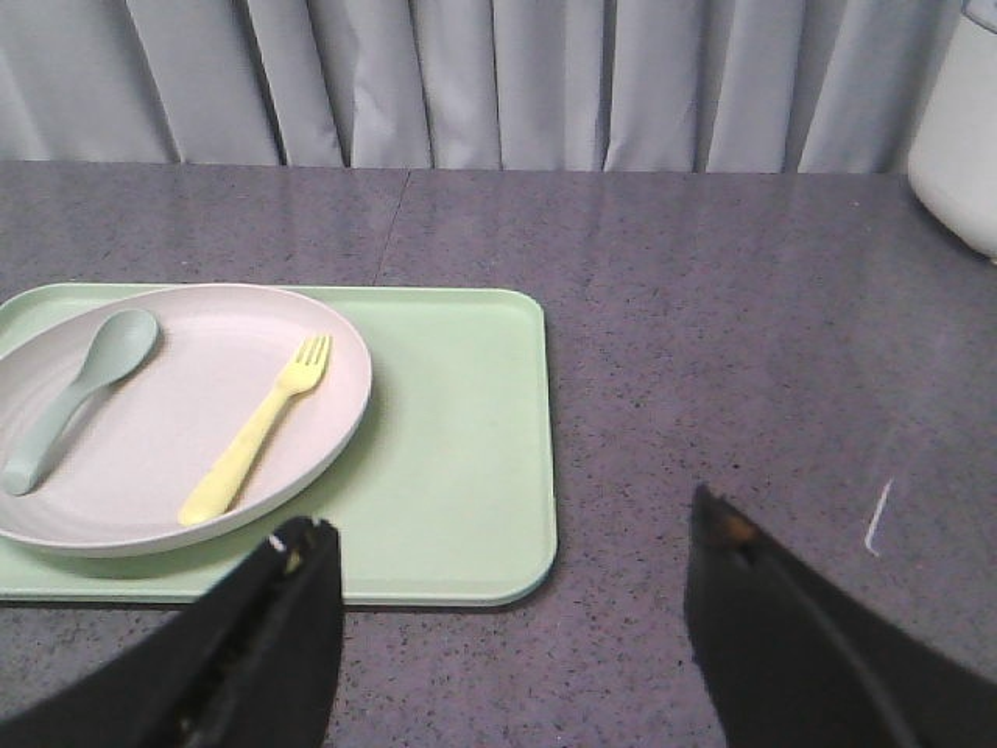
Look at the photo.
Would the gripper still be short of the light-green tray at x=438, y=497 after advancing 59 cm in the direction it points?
No
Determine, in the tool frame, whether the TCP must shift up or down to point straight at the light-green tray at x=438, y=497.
Down
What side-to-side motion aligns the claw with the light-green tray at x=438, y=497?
Left by 3.4 cm
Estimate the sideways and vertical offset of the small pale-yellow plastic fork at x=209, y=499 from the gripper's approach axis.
Left by 15.1 cm, then down by 13.8 cm
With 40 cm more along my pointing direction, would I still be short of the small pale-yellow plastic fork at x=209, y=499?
No
